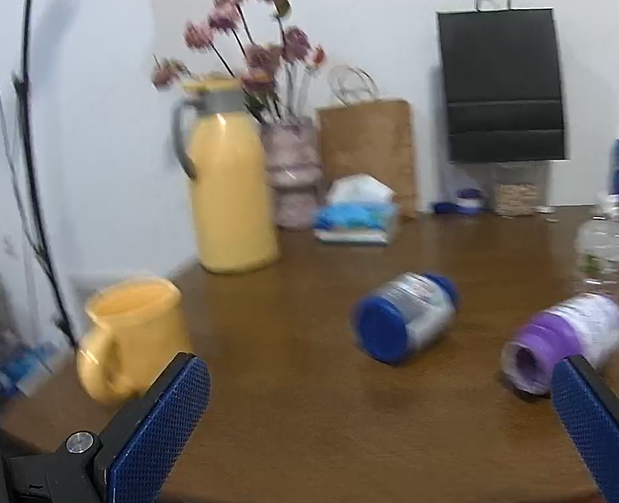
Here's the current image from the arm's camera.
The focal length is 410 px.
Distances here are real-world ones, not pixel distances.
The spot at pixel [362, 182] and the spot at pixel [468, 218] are 251 mm apart.
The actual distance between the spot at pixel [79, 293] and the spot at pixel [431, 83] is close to 1292 mm.
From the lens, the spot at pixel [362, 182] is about 751 mm away.
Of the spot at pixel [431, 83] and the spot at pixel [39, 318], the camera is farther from the spot at pixel [39, 318].
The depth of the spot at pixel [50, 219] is 1214 mm.
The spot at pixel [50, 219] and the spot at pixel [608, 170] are 1698 mm apart.
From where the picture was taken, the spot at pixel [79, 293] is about 1269 mm away.
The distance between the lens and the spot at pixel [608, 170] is 770 mm.
